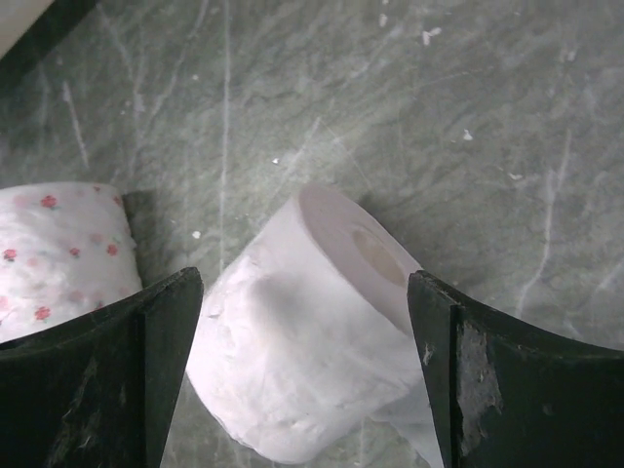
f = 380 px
Operator: Find the real distance, not the image one, between point 403,197 and the plain white roll at 312,331. Give it in centimeters. Digits only.
Robot: 12.1
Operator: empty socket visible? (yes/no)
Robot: no
Operator: Please report the distance between the lens and point 287,277. Give it in centimeters. Digits only.
Robot: 16.4
Operator: Along the viewing direction, how far away is point 407,330 in centimeters? Digits only.
Robot: 15.9
